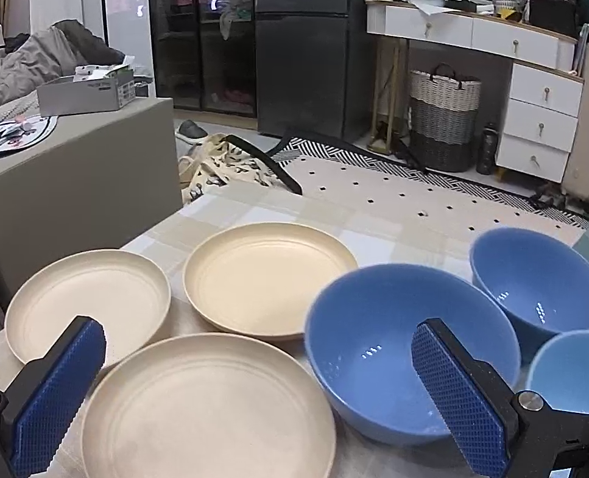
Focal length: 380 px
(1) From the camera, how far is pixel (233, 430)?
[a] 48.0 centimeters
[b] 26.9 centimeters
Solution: [b] 26.9 centimeters
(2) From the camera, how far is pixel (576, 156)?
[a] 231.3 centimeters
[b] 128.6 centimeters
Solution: [b] 128.6 centimeters
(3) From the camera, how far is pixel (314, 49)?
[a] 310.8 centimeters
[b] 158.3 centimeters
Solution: [b] 158.3 centimeters
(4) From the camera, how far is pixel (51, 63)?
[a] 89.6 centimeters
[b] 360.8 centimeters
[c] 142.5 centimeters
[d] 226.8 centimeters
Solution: [a] 89.6 centimeters
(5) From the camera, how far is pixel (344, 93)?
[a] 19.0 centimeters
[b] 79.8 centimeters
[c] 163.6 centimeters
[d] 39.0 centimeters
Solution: [c] 163.6 centimeters
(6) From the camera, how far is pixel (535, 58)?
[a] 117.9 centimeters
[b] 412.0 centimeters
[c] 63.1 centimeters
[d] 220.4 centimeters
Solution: [a] 117.9 centimeters
